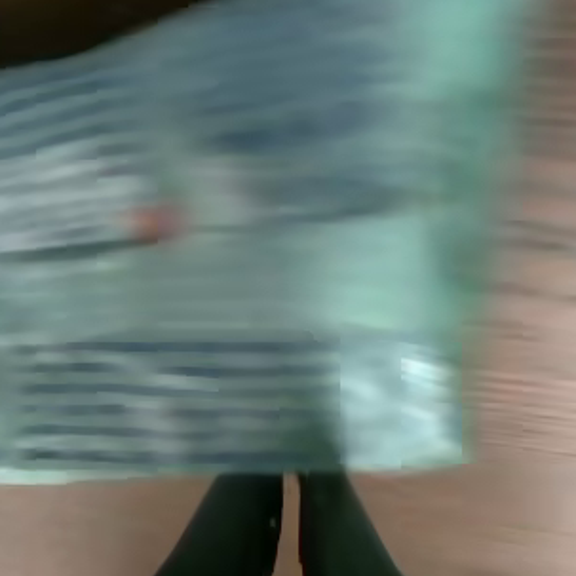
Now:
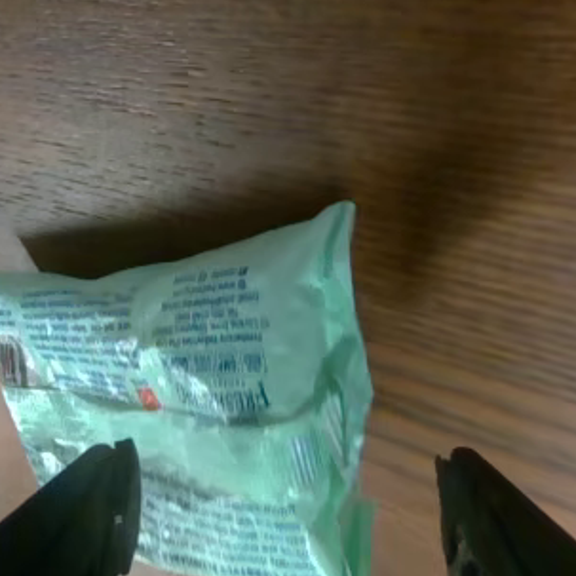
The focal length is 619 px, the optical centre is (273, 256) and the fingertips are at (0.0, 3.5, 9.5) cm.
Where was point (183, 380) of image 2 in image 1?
[240, 171]
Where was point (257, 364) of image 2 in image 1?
[383, 118]
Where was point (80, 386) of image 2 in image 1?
[4, 240]
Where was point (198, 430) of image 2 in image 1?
[271, 246]
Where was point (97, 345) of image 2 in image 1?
[44, 154]
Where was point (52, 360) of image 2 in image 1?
out of view
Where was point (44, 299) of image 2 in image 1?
out of view
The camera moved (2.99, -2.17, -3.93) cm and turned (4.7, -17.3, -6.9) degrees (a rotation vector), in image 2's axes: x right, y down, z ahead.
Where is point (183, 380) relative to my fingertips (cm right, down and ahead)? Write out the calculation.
Match in image 1: (240, 171)
Lens distortion: small
Corrected for the turn = (240, 171) rotated by (-4.7, 17.3, 6.9) degrees = (437, 229)
Disparity in x = 437 - 183 = 254 px
Pixels from centre = 437 - 273 = 164 px
Depth = (focal length * move right - pixels from centre * move ahead) / disparity = (619 * 2.99 - 164 * (-3.93)) / 254 = (1850.81 - (-644.52)) / 254 = 2495.33 / 254 = 9.8 cm
Right of the camera = (x - centre x) * depth / focal length = (183 - 273) * 9.8 / 619 = -1.4 cm
Down from the camera = (y - centre y) * depth / focal length = (380 - 256) * 9.8 / 619 = 2.0 cm
Offset = (right, down, depth) - fingertips = (-1.4, 2.0, 9.8) - (0.0, 3.5, 9.5) = (-1.4, -1.5, 0.3) cm
Between the fingers? maybe
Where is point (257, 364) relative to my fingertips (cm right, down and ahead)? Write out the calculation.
Match in image 1: (383, 118)
Lens distortion: small
Corrected for the turn = (383, 118) rotated by (-4.7, 17.3, 6.9) degrees = (605, 186)
Disparity in x = 605 - 257 = 348 px
Pixels from centre = 605 - 273 = 332 px
Depth = (focal length * move right - pixels from centre * move ahead) / disparity = (619 * 2.99 - 332 * (-3.93)) / 348 = (1850.81 - (-1304.76)) / 348 = 3155.57 / 348 = 9.1 cm
Right of the camera = (x - centre x) * depth / focal length = (257 - 273) * 9.1 / 619 = -0.2 cm
Down from the camera = (y - centre y) * depth / focal length = (364 - 256) * 9.1 / 619 = 1.6 cm
Offset = (right, down, depth) - fingertips = (-0.2, 1.6, 9.1) - (0.0, 3.5, 9.5) = (-0.2, -1.9, -0.4) cm
Between the fingers? no
